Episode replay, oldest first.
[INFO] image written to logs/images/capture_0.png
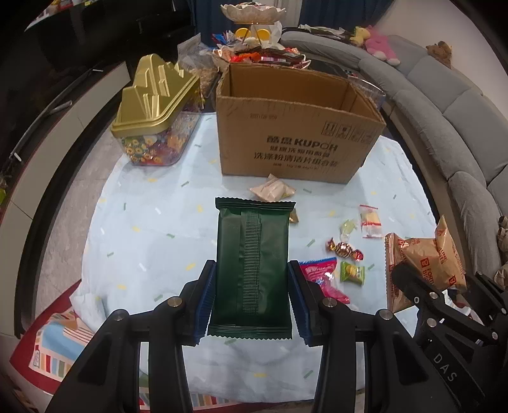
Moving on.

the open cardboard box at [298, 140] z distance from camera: 25 cm.
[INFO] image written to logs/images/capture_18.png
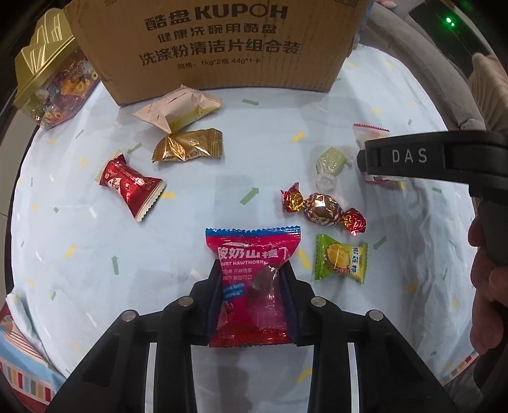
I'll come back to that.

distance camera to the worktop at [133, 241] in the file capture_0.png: 26 cm.
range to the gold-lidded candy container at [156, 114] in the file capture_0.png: 25 cm.
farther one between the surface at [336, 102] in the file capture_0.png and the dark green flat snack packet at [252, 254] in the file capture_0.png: The surface at [336, 102] in the file capture_0.png.
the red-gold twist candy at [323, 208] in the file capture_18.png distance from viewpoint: 12 cm.
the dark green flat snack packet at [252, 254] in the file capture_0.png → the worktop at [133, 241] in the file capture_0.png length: 24 cm.
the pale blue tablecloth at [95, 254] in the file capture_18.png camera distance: 12 cm.
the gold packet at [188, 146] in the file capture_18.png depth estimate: 14 cm.
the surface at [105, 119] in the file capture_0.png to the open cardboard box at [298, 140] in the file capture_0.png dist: 152 cm.
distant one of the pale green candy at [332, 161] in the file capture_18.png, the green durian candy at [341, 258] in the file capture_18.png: The pale green candy.
